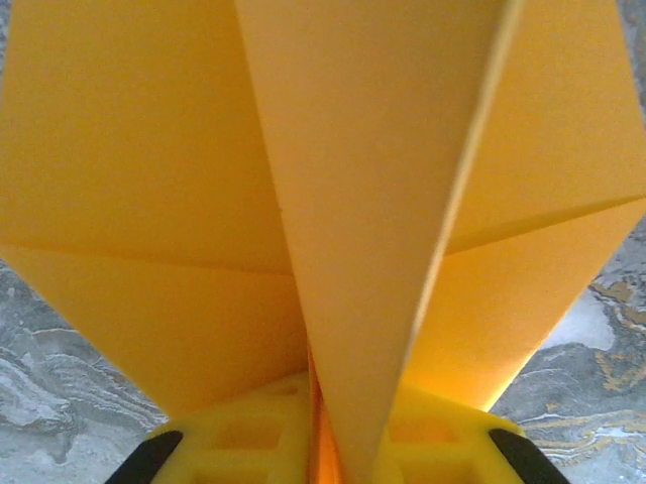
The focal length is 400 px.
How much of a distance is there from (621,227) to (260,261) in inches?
2.52

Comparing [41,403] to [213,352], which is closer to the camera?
[213,352]

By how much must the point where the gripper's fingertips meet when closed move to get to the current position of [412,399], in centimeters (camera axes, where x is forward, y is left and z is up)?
(-2.0, -1.4, 0.6)

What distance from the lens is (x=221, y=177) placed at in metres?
0.068

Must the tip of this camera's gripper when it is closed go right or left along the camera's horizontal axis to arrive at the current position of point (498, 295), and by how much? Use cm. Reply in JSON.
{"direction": "right", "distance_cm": 3.1}

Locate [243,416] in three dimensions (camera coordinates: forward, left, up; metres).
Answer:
(0.070, 0.015, -0.031)

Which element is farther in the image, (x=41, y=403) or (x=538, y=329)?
(x=41, y=403)

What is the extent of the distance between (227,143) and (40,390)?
3.31 inches

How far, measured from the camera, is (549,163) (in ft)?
0.222

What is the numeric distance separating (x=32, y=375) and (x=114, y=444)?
2.8 centimetres

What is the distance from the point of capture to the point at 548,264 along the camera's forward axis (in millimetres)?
72

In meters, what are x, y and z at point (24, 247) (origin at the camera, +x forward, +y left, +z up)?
(0.072, 0.056, -0.001)

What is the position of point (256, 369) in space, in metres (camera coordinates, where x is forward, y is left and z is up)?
(0.080, 0.014, -0.026)

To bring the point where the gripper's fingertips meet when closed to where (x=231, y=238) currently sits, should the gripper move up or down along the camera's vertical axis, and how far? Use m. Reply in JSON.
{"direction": "up", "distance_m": 0.036}

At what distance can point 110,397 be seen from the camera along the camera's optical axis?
99 mm

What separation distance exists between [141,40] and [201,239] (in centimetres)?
3.4

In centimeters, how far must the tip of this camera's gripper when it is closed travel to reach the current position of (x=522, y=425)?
4.9

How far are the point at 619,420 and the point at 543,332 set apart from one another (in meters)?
0.043

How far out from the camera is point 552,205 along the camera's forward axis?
69mm

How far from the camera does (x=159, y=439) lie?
6.1cm

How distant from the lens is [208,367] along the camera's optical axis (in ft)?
0.261

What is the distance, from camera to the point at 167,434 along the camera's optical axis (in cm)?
6.3

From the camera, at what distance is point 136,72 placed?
0.066 m

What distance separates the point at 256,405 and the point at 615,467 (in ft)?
0.320

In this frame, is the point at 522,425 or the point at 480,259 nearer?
the point at 480,259
